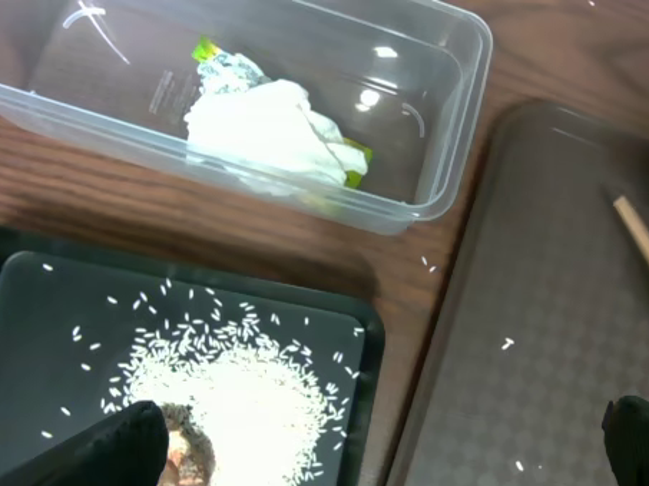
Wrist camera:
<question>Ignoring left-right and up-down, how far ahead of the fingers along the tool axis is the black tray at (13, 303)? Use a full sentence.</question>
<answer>Counting only the direction the gripper points, the black tray at (13, 303) is ahead of the jaw tips by 19.2 centimeters.</answer>
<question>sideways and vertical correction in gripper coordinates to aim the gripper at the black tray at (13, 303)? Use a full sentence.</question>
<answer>The gripper should go 24.9 centimeters to the left and 9.0 centimeters down.</answer>
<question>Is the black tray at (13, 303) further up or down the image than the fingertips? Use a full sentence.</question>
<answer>The black tray at (13, 303) is further up in the image.</answer>
